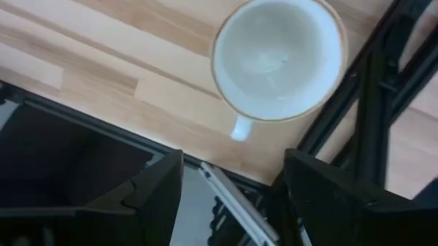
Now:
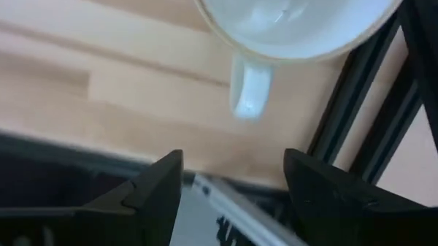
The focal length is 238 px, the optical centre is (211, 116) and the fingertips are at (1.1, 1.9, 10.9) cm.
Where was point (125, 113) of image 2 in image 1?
[158, 111]
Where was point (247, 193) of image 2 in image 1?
[237, 182]
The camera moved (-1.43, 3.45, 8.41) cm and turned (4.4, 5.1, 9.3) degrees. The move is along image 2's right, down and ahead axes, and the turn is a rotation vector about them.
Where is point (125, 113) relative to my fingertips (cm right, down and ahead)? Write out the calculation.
In image 1: (158, 111)
Lens distortion: small
With the camera's turn undone = (158, 111) rotated by (-4.4, -5.1, -9.3) degrees = (137, 140)
Disparity in y = 140 - 113 = 27 px
Pixels from centre = 140 - 116 = 24 px
Depth = (focal length * move down - pixels from centre * move ahead) / disparity = (238 * 3.45 - 24 * 8.41) / 27 = (821.1 - 201.84) / 27 = 619.26 / 27 = 22.9 cm
Right of the camera = (x - centre x) * depth / focal length = (125 - 211) * 22.9 / 238 = -8.3 cm
Down from the camera = (y - centre y) * depth / focal length = (113 - 116) * 22.9 / 238 = -0.3 cm
From the fingertips = (right, down, depth) - fingertips = (-8.3, -0.3, 22.9) - (1.1, 1.9, 10.9) = (-9.4, -2.2, 12.0) cm
Between the fingers? no
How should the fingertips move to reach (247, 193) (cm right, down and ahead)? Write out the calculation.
In image 1: (237, 182)
Lens distortion: small
With the camera's turn undone = (237, 182) rotated by (-4.4, -5.1, -9.3) degrees = (228, 198)
Disparity in x = 228 - 247 = -19 px
Pixels from centre = 228 - 211 = 17 px
Depth = (focal length * move right - pixels from centre * move ahead) / disparity = (238 * (-1.43) - 17 * 8.41) / (-19) = (-340.34 - 142.97) / (-19) = -483.31 / (-19) = 25.4 cm
Right of the camera: about 4.0 cm
Down from the camera: about 8.3 cm
From the fingertips = (right, down, depth) - fingertips = (4.0, 8.3, 25.4) - (1.1, 1.9, 10.9) = (2.9, 6.4, 14.5) cm
Between the fingers? no
